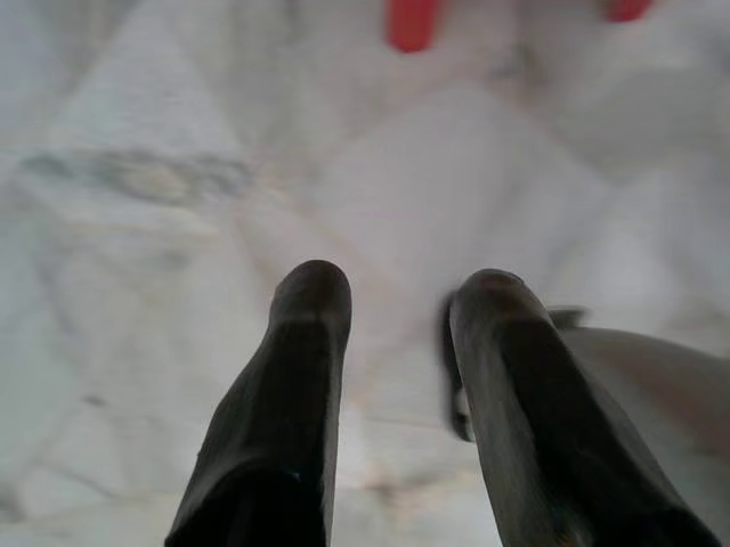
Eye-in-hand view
[INFO] camera-nearest of the spot at (x=51, y=135) and the spot at (x=500, y=302): spot at (x=500, y=302)
[INFO] closer one (the spot at (x=395, y=478), the spot at (x=11, y=309)): spot at (x=395, y=478)
[INFO] direct distance the spot at (x=11, y=309)–the spot at (x=65, y=437) (millimetres): 239
[INFO] camera range to the spot at (x=65, y=437) (millimetres): 770
[INFO] point-to-point distance the spot at (x=176, y=194)–the spot at (x=51, y=135) (millimetres): 294
[INFO] camera range to the spot at (x=176, y=194) (millimetres): 682
[INFO] the spot at (x=209, y=174) z-depth (millimetres): 671
